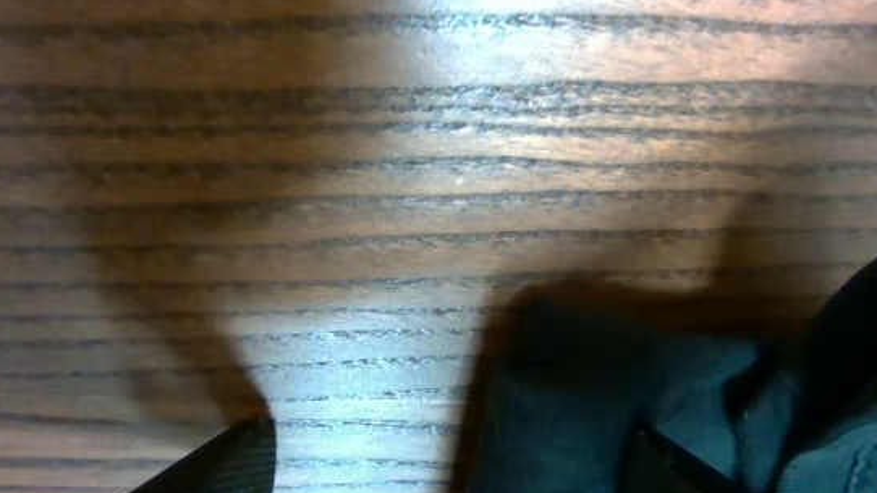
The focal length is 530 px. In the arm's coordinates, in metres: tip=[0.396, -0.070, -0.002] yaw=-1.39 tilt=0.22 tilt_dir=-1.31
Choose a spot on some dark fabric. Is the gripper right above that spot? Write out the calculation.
Dark fabric: pixel (840, 438)
Where the gripper would land: (437, 414)
Error right in the picture ≈ 0.065 m
Error up in the picture ≈ 0.006 m (measured parallel to the ground, though from here the point appears below the landing spot)
Picture right, in the arm's axes = (cos(yaw), sin(yaw)) = (cos(-1.39), sin(-1.39)) = (0.180, -0.984)
Picture up, in the arm's axes = (-sin(yaw), cos(yaw)) = (0.984, 0.180)
Move = error right × picture right + error up × picture up = 0.065 × (0.180, -0.984) + 0.006 × (0.984, 0.180) = (0.018, -0.063) m
Goal = tip + move = (0.396, -0.070) + (0.018, -0.063) = (0.414, -0.133) m
Length of the move = √(0.018² + (-0.063)²) = 0.066 m
Lined up (within 0.02 m)? 0.066 ≥ 0.02, so no
